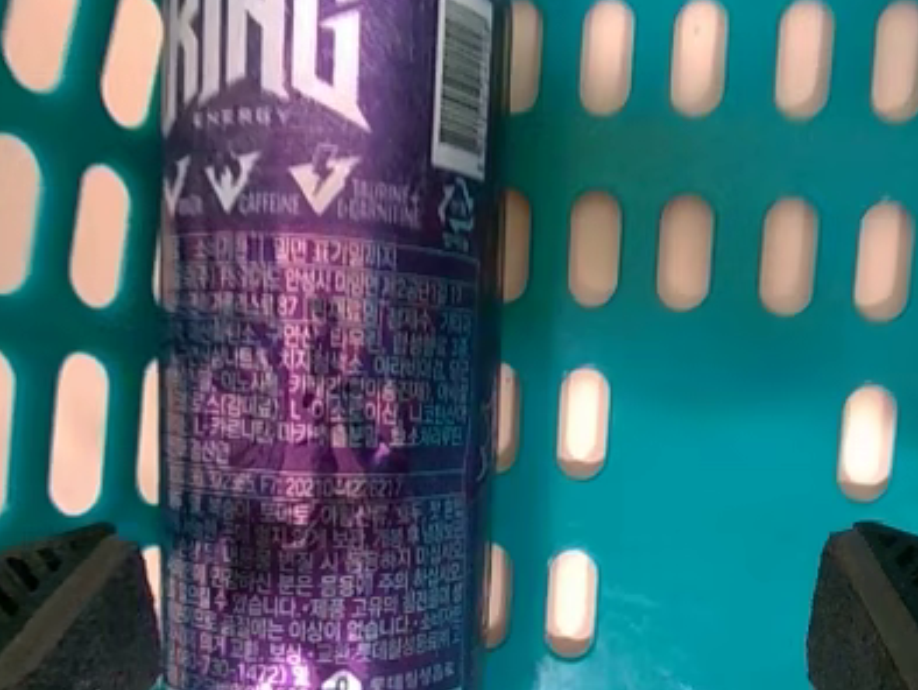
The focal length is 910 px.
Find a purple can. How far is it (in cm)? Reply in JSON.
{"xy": [332, 52], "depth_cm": 12.8}
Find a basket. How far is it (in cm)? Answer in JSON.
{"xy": [898, 222], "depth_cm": 17.2}
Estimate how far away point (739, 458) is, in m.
0.18
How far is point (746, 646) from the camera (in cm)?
18.3
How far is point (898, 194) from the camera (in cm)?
17.2
